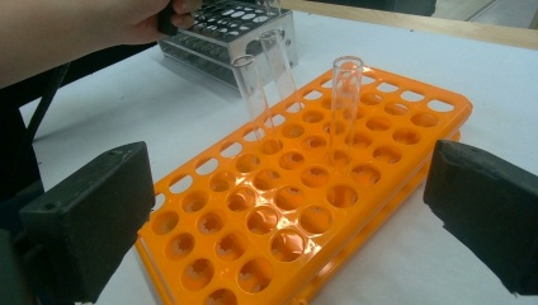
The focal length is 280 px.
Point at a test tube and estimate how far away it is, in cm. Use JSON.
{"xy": [348, 65], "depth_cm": 14.2}
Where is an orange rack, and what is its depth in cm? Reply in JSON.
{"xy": [268, 215], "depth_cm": 16.8}
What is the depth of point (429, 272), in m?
0.171
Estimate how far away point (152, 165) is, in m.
0.292
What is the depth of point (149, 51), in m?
0.530
